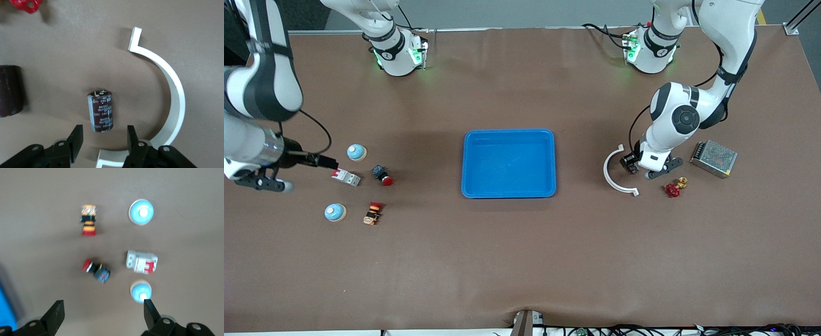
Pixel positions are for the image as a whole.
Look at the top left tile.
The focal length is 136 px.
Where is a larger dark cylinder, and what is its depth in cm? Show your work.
Position in the image: (11, 90)
Edges: (11, 65), (11, 115)
Apparent size = 115 - 65 = 50 px
Real size ≈ 6.3 cm
Depth = focal length · real size / apparent size = 136 · 6.3 / 50 = 17.1 cm
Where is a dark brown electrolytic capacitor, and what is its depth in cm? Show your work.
Position in the image: (101, 111)
Edges: (99, 91), (101, 132)
Apparent size = √((101 - 99)² + (132 - 91)²) = 41 px
Real size ≈ 5.2 cm
Depth = focal length · real size / apparent size = 136 · 5.2 / 41 = 17.2 cm
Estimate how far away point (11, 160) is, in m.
0.09
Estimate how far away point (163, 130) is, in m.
0.19
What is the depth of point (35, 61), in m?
0.17
